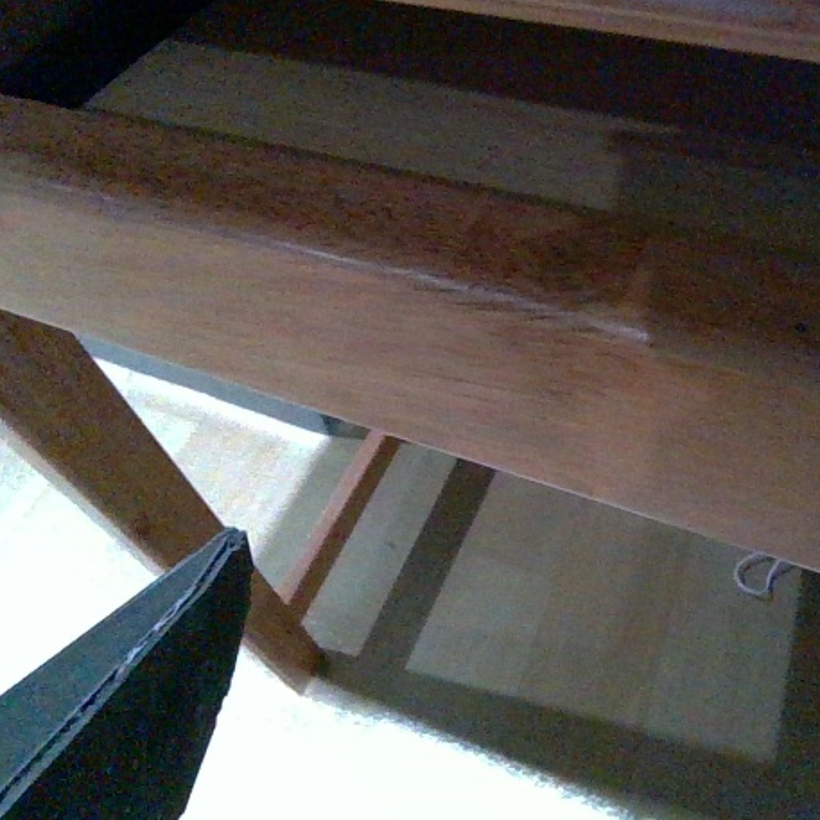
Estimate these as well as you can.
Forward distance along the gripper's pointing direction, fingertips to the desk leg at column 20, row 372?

About 0.193 m.

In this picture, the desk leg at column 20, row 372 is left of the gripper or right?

Left.

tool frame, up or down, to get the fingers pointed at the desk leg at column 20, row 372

Down.

